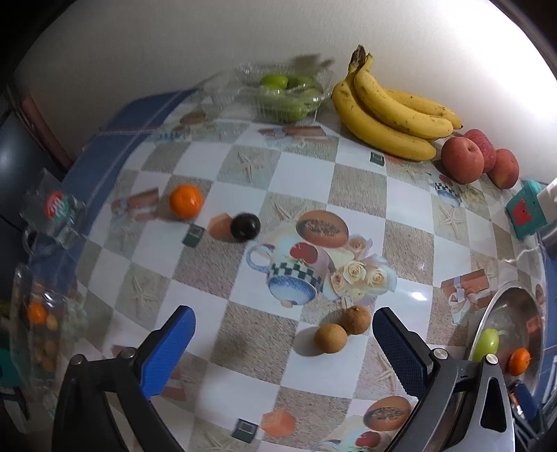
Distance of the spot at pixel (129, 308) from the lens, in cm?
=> 18.1 cm.
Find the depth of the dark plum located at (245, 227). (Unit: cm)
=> 19.1 cm.
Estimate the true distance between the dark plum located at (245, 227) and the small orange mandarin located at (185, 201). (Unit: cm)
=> 7.1 cm.
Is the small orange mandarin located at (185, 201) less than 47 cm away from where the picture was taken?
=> Yes.
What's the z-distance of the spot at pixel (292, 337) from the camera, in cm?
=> 17.2 cm.
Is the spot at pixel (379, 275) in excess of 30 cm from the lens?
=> No.
